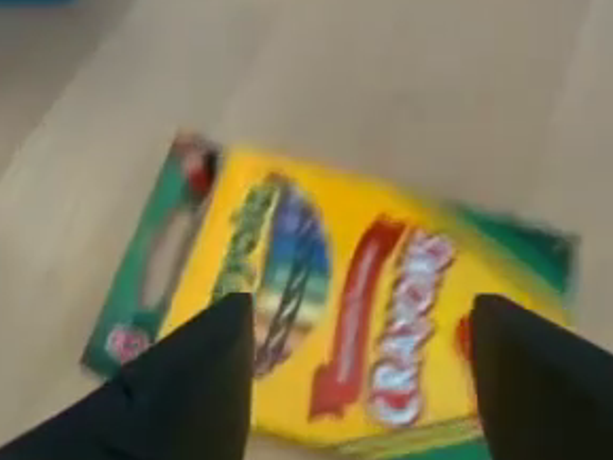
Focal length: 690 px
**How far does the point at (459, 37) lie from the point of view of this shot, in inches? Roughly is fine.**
Approximately 9 inches

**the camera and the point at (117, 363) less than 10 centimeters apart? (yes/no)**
No

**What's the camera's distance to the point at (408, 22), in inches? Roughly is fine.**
Approximately 9 inches

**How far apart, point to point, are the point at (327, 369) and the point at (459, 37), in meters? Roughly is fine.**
Approximately 0.12 meters

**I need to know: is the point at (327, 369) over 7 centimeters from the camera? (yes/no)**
Yes

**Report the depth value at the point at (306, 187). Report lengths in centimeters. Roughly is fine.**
Approximately 19 centimeters

